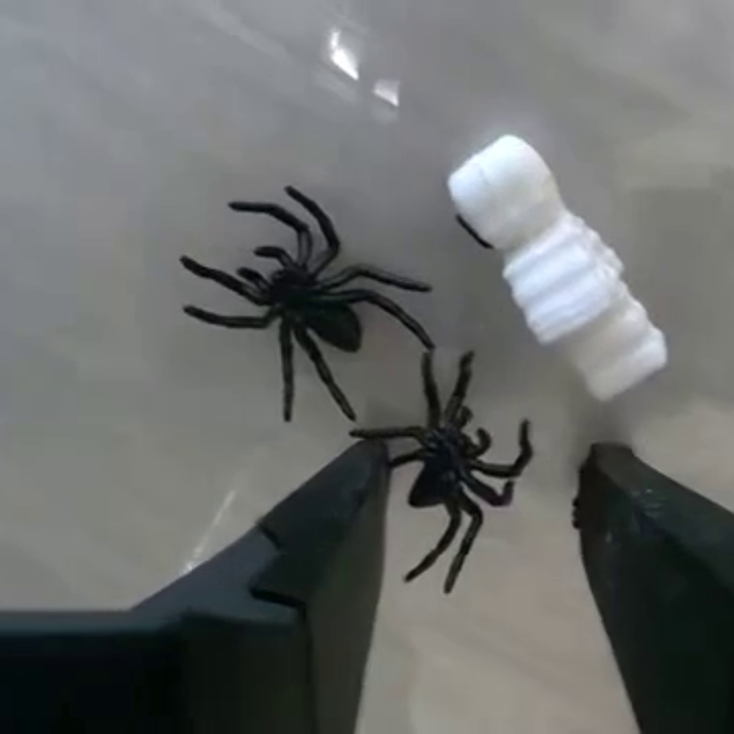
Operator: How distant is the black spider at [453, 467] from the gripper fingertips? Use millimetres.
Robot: Close to 15mm.
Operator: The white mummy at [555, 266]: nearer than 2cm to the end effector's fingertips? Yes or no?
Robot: no
